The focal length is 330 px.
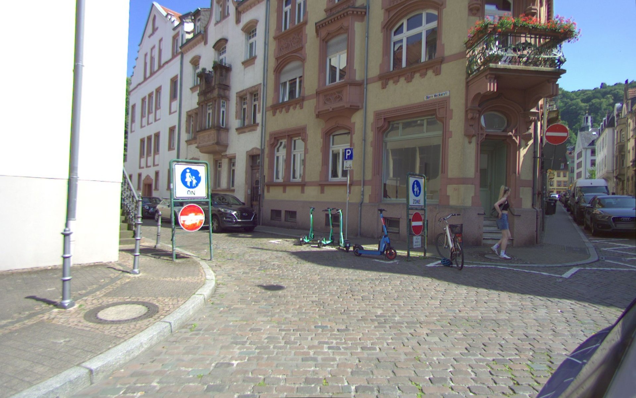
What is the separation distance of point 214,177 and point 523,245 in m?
16.8

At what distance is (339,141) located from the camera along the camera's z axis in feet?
52.6

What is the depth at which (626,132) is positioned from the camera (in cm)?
4608

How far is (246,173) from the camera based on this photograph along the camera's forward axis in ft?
58.5

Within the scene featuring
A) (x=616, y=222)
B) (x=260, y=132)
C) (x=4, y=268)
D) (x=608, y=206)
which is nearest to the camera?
(x=4, y=268)

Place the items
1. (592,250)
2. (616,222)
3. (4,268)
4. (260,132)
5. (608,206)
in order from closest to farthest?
(4,268) → (592,250) → (616,222) → (608,206) → (260,132)

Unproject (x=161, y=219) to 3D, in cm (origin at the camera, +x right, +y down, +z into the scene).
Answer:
(-398, 60, 859)

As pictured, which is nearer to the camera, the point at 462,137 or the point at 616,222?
the point at 462,137

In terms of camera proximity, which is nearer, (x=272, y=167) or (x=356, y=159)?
(x=356, y=159)

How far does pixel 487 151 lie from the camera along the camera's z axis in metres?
10.9

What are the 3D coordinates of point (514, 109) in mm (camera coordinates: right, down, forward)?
(6112, -2500, 9991)

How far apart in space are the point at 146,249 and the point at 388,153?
29.2 feet

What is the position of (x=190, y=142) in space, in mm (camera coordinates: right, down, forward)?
(-8653, -3534, 23059)

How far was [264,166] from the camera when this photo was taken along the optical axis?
55.1ft

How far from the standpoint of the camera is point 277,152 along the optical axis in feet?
54.7

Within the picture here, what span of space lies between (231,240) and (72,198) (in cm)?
567

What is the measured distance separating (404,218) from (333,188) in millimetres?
3416

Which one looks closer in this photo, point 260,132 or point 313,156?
point 313,156

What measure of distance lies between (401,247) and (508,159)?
4291mm

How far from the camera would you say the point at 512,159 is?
10071mm

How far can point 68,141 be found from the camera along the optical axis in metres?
5.92

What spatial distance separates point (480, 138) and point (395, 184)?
13.0 feet

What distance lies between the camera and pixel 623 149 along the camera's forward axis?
45.7m
